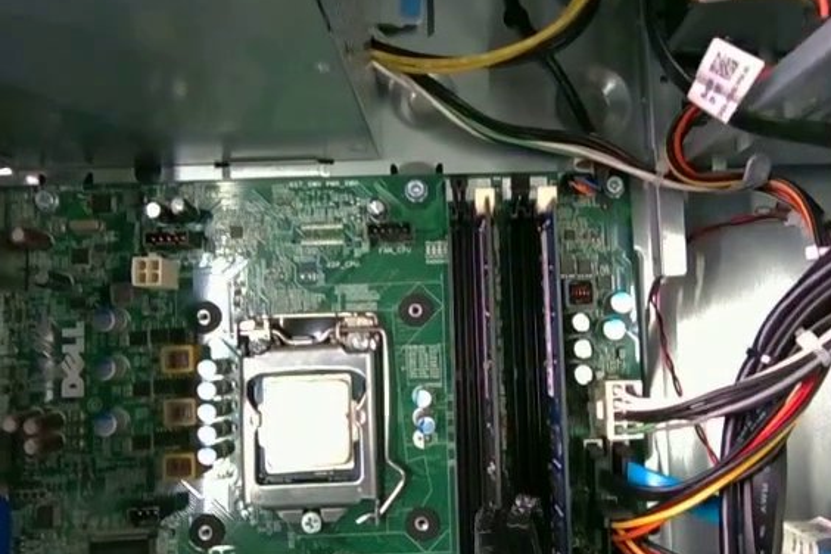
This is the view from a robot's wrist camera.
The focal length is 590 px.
How wide should I open the fingers to get around the CPU socket at column 316, row 372 in centimeters?
4.9
What distance is the CPU socket at column 316, row 372 from the camera at in centimeters?
20.2
